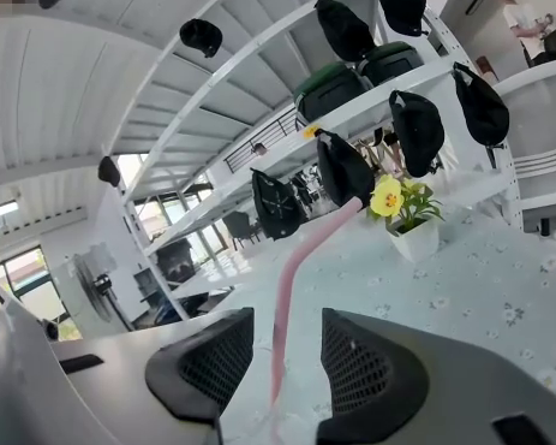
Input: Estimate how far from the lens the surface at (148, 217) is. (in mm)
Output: 4354 mm
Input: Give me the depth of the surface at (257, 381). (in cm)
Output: 20.8 cm
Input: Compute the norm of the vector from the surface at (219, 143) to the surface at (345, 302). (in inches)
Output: 51.7 in
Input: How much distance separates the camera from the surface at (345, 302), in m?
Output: 0.287 m
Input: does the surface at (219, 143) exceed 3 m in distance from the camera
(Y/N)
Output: N
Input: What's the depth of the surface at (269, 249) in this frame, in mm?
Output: 1044 mm
